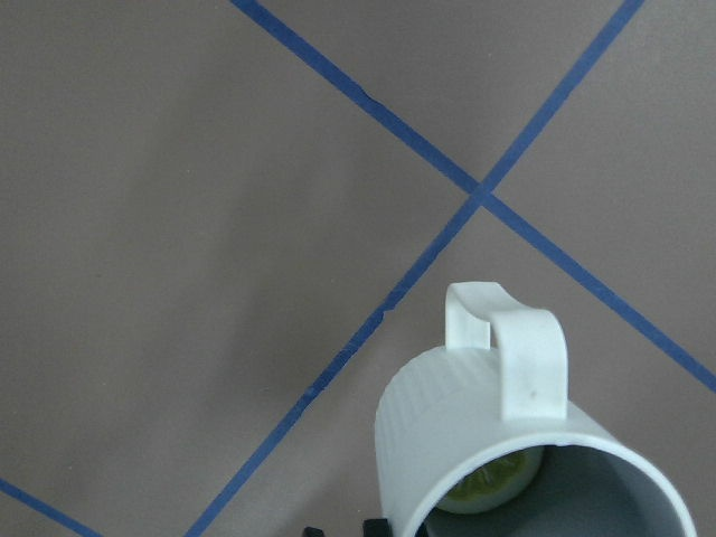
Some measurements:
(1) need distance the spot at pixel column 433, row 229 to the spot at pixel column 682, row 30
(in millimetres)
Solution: 192
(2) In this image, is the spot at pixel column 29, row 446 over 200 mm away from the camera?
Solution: yes
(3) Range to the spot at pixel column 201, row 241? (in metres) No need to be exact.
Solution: 0.35
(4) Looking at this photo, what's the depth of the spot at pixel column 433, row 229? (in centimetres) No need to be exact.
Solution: 35
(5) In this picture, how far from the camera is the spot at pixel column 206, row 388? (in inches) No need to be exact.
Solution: 15
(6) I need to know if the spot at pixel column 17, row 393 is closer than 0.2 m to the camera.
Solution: no
